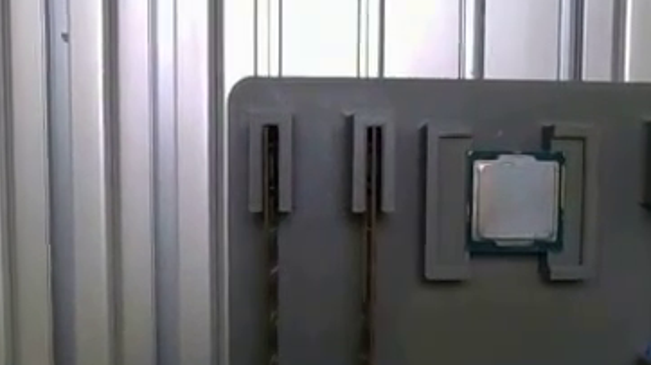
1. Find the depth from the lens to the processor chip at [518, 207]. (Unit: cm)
That's 26.0 centimeters.
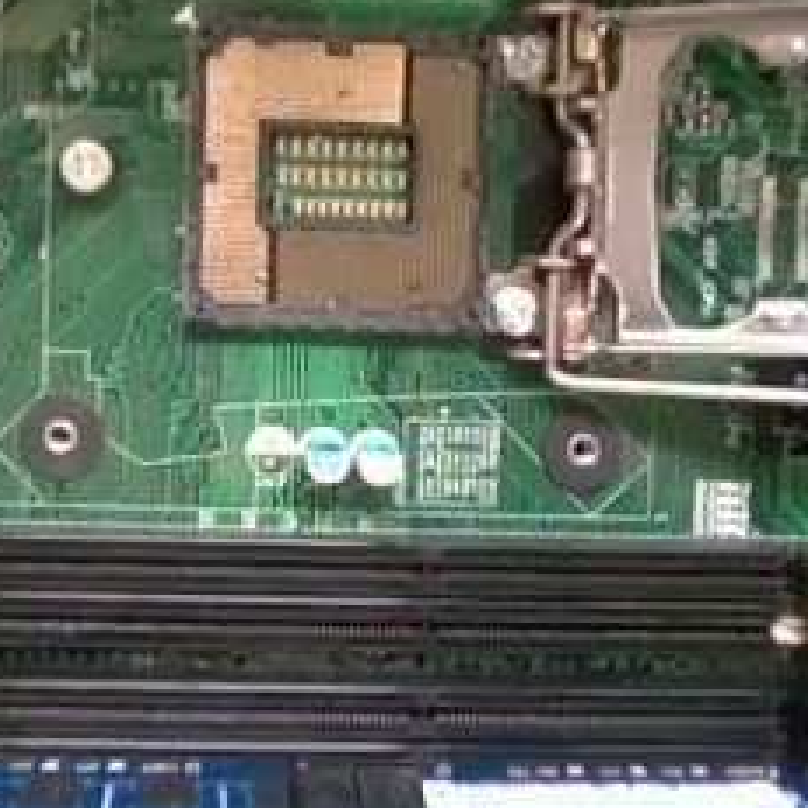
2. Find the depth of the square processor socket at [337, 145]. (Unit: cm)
That's 19.7 centimeters.
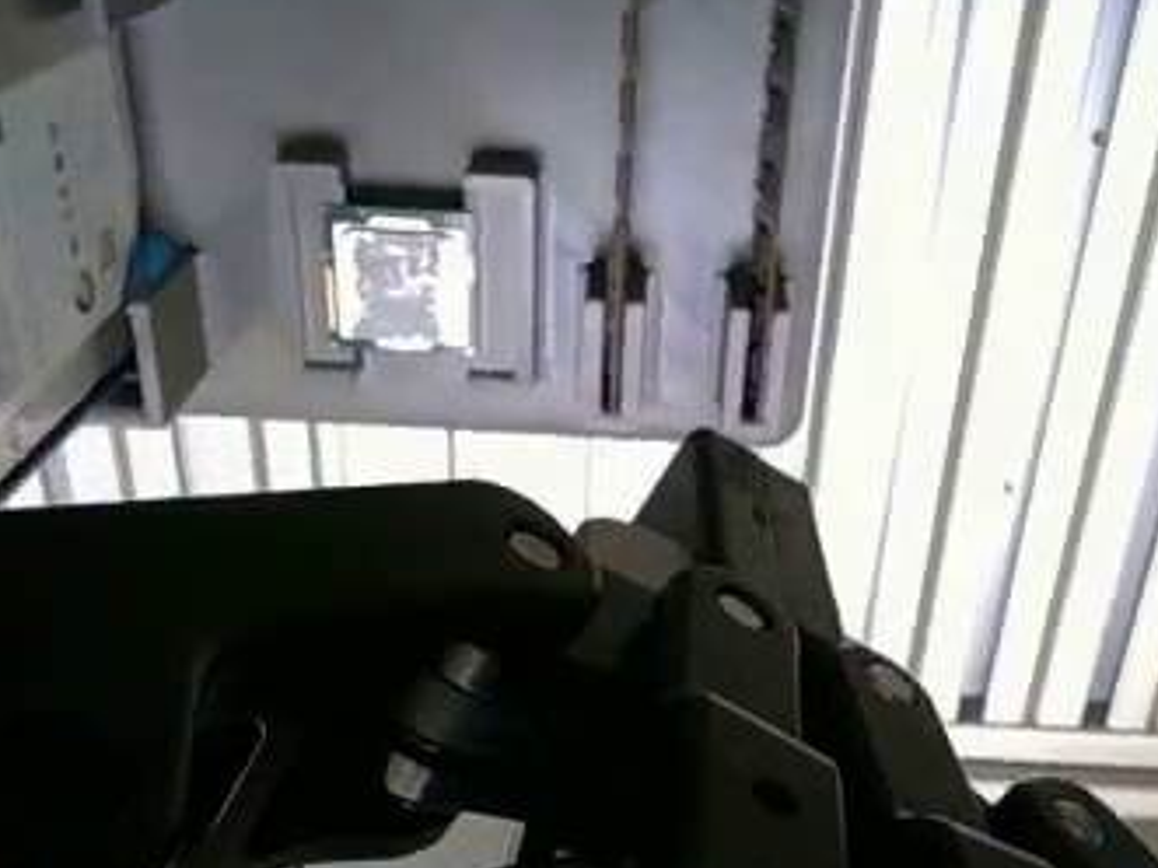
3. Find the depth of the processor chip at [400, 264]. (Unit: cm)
That's 34.2 centimeters.
